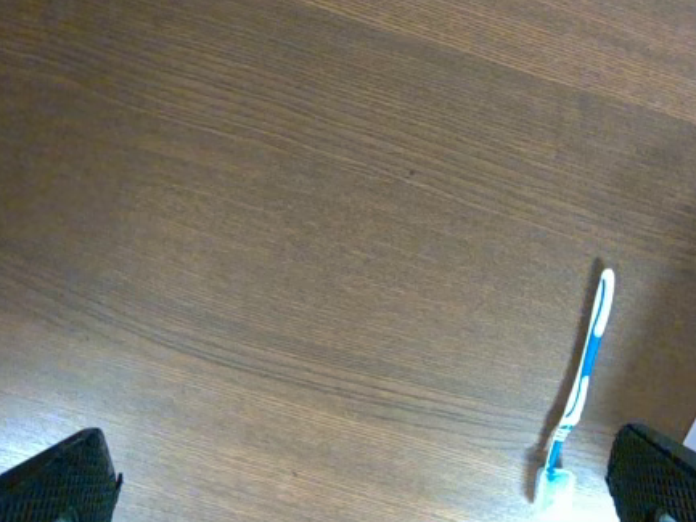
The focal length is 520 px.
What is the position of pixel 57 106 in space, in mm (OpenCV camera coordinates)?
(-209, -111, 383)

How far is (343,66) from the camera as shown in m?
0.377

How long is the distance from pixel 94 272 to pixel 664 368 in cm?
43.0

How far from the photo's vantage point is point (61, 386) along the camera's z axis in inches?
15.43

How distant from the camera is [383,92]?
0.377 meters

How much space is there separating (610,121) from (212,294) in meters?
0.316

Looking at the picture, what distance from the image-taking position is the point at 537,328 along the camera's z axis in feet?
1.247

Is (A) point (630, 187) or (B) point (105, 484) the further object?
(A) point (630, 187)

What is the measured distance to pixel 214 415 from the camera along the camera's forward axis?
390 millimetres

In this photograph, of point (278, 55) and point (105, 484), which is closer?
point (105, 484)

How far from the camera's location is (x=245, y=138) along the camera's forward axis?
1.249ft

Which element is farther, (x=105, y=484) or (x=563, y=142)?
(x=563, y=142)

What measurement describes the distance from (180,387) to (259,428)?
6.6cm

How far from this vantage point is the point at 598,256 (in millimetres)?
377

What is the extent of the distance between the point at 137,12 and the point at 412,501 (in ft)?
1.351

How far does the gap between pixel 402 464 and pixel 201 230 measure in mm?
229

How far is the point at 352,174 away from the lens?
0.380 m

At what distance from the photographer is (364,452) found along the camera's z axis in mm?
388

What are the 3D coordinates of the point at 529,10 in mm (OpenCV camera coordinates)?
(131, -180, 372)

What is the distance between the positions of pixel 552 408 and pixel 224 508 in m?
0.258

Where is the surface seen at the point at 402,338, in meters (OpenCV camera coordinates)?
(0.041, 0.057, 0.383)
